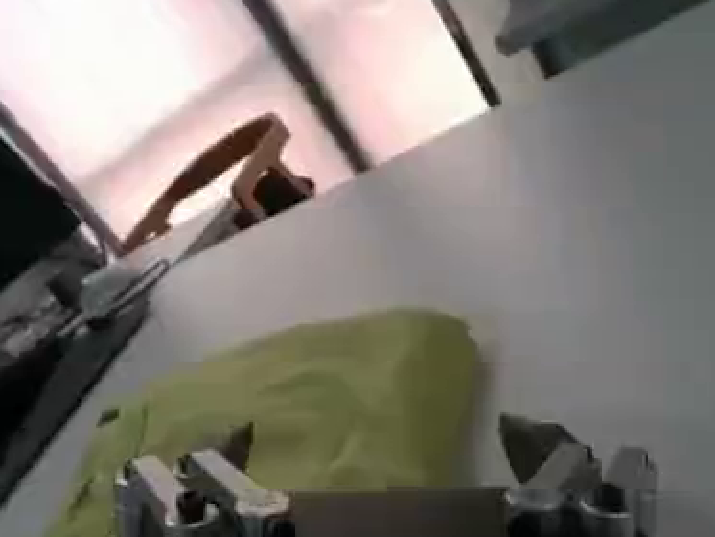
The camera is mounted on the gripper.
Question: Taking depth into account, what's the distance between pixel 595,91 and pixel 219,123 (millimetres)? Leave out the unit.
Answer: 1845

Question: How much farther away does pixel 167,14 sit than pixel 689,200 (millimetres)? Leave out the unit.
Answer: 1693

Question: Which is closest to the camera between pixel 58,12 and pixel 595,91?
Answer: pixel 595,91

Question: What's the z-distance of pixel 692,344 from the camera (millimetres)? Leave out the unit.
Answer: 229

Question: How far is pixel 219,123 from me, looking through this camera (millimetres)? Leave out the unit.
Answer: 2173

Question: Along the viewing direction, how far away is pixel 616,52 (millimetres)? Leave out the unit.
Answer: 519

